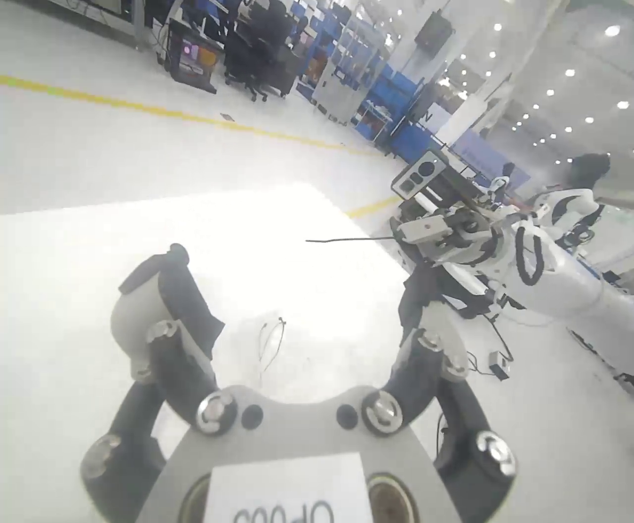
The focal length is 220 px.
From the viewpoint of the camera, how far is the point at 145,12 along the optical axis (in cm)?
219.8

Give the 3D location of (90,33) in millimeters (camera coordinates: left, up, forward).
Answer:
(1943, 2055, 2003)

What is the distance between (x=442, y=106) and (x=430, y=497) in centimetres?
716.7

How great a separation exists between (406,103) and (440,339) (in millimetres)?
6441

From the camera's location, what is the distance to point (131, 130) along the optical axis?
150.3 cm

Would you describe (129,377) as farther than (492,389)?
No

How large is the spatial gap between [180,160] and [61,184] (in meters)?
0.689

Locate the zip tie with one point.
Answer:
[356,238]

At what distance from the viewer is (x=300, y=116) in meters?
4.155

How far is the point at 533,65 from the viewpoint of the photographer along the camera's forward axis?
4.464m

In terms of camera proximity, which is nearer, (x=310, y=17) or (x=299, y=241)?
(x=299, y=241)

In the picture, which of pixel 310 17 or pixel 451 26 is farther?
pixel 310 17

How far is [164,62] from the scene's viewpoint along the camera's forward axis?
232.8cm

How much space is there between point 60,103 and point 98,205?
1.735m

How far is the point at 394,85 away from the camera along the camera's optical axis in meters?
4.863

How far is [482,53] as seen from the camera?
4682 millimetres

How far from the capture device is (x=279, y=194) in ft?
2.119

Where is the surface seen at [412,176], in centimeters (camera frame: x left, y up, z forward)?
(-14.2, 11.1, 29.2)
